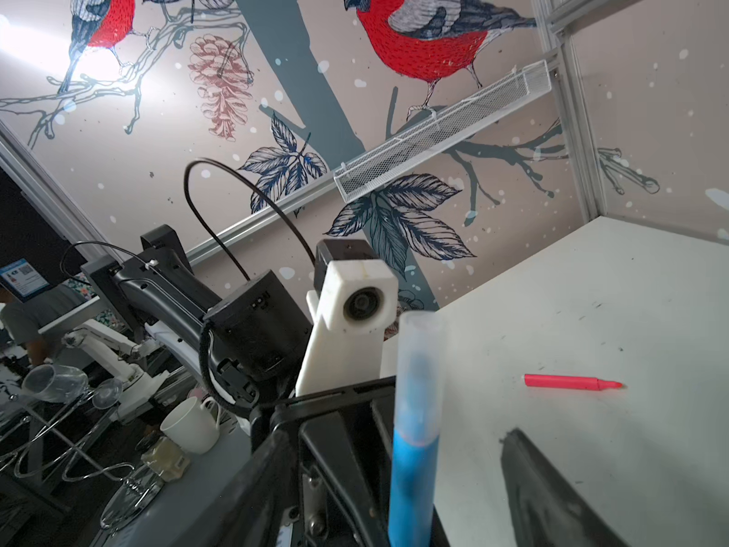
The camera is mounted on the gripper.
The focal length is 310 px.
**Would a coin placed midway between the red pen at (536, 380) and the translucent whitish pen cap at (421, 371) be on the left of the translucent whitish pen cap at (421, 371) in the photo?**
No

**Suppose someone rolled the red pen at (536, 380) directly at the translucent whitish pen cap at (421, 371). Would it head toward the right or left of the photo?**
Left

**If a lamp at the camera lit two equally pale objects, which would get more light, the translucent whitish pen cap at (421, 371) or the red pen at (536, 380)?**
The translucent whitish pen cap

